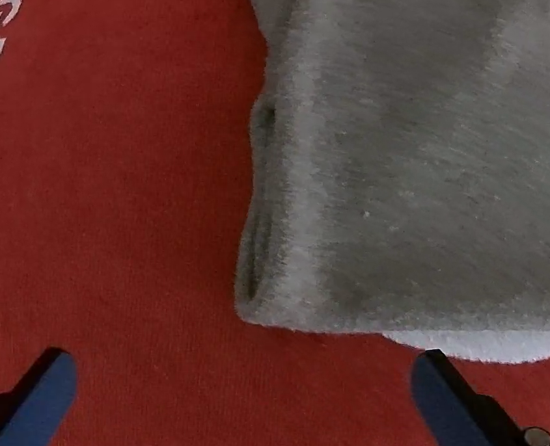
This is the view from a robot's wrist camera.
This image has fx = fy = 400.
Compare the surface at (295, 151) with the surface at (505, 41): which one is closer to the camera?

It looks like the surface at (295, 151) is nearer.

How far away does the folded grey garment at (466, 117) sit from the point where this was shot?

Depth: 0.142 metres.

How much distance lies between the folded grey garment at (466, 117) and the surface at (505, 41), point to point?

Just about 0.062 metres.

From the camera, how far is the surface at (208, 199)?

Maybe 0.147 metres.

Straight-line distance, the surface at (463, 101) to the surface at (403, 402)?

Straight line: 0.120 metres.

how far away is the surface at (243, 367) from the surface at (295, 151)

Close to 0.078 metres.

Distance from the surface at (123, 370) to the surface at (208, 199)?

approx 0.072 metres

